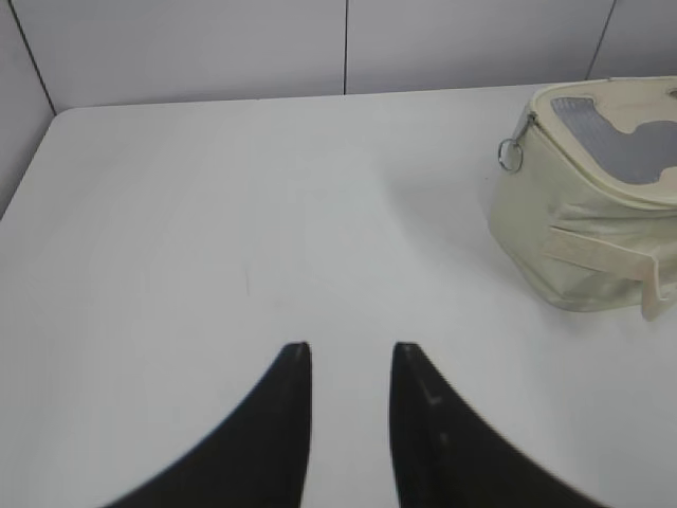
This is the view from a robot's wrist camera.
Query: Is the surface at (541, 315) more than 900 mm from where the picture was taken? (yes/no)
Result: no
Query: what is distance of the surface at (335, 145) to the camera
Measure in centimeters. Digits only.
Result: 62.0
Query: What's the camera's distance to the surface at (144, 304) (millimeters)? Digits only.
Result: 440
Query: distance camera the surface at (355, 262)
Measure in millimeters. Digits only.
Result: 477
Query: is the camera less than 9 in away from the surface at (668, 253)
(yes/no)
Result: no
